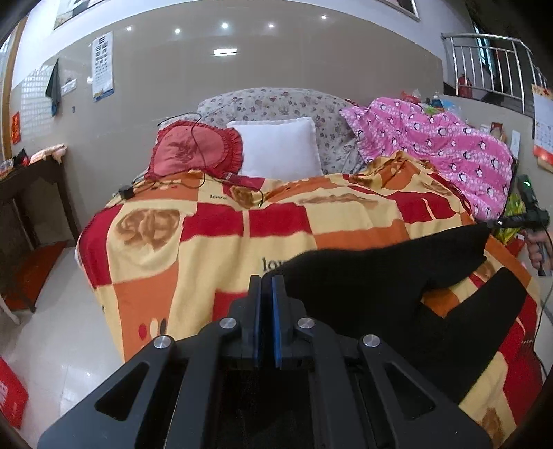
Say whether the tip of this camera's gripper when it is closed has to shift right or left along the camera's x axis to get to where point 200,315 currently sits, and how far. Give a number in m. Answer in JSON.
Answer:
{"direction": "left", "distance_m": 0.080}

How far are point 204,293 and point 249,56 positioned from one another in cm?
134.8

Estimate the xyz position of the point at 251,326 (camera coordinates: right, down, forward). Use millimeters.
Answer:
(-5, 38, 74)

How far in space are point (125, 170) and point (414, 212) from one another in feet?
5.071

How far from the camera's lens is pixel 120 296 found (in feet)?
1.260

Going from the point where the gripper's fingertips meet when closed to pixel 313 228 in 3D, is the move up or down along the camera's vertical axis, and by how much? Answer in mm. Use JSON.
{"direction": "up", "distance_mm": 31}

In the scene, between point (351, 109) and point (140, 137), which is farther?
point (140, 137)

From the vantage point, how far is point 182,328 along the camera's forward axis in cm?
22.1

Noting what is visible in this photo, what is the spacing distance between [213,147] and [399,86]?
1.597 metres

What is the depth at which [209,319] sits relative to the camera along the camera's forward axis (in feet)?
0.799

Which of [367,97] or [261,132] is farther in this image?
[367,97]

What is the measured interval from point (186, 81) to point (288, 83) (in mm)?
636

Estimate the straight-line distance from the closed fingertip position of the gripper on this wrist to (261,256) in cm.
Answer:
20.7

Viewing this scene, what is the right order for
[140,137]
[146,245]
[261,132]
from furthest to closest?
[140,137]
[261,132]
[146,245]

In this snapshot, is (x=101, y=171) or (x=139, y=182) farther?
(x=101, y=171)

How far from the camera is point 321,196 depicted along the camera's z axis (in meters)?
0.582

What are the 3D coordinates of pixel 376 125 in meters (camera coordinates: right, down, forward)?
(0.647, -0.585, 1.020)

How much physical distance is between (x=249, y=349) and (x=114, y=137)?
1551mm

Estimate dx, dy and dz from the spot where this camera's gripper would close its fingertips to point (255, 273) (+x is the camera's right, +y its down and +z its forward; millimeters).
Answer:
(-14, 37, 184)

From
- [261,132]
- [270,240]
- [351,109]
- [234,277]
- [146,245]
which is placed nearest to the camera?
[234,277]

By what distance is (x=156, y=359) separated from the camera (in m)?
0.053

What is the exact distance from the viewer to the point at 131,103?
0.996m

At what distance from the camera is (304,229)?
37.3cm

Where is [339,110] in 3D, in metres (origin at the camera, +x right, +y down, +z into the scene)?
(0.404, -0.632, 0.983)

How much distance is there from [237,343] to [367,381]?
0.047 m

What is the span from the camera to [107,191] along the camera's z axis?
1211 millimetres

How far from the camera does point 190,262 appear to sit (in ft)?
1.004
